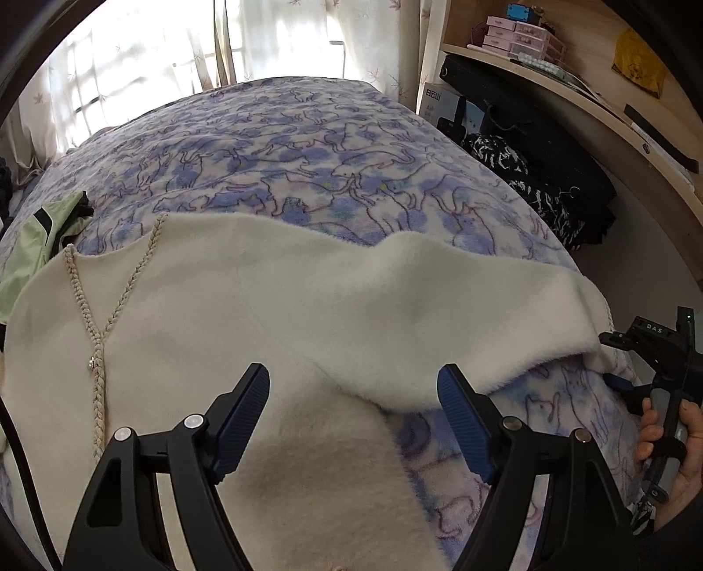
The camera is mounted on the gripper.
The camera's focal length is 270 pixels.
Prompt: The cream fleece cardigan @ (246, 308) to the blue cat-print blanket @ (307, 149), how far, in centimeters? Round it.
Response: 33 cm.

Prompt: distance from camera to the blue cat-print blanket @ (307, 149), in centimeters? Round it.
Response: 43 cm.

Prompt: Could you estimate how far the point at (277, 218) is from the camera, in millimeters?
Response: 319 mm.

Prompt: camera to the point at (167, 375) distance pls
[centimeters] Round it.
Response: 19 cm.

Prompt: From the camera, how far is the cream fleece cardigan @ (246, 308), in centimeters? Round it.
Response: 24 cm.

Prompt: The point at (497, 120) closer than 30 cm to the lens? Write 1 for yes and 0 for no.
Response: 0

